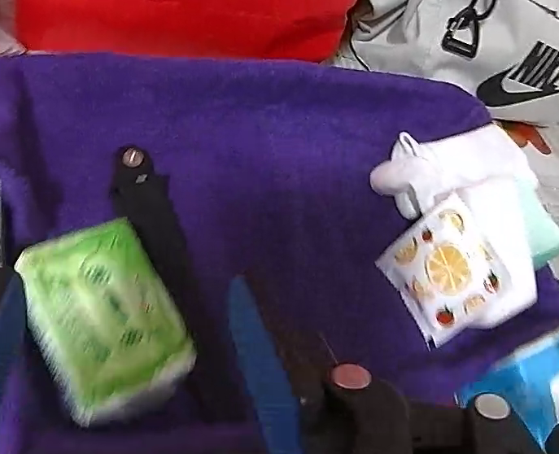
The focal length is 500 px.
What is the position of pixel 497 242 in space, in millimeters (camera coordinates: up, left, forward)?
(-13, -129, 272)

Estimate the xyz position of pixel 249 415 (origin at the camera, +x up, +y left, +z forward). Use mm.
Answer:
(-87, 9, 222)

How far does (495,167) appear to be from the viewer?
0.316 meters

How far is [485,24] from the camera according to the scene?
35.0 centimetres

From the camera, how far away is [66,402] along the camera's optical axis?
175 millimetres

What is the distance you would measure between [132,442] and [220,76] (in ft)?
0.681

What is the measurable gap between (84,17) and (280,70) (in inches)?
5.02

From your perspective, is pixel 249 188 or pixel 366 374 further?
pixel 249 188

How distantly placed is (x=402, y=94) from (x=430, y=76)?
4.3 cm

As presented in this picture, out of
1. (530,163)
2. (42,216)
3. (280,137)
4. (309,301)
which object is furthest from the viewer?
(530,163)

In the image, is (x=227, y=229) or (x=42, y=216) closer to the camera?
(x=42, y=216)

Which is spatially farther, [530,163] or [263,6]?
[530,163]

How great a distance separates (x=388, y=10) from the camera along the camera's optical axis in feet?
1.174

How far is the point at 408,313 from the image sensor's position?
0.288 m

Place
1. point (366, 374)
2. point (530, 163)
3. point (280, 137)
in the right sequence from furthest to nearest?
point (530, 163) → point (280, 137) → point (366, 374)

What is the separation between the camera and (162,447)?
16.7 cm

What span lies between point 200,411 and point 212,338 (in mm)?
36

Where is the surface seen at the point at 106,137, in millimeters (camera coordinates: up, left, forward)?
(49, 94, 260)

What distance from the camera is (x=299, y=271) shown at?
27.3cm

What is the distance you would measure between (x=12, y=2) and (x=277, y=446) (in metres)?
0.298

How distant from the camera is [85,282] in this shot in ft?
0.619

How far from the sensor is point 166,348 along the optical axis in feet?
0.642

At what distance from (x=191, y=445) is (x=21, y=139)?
160 mm
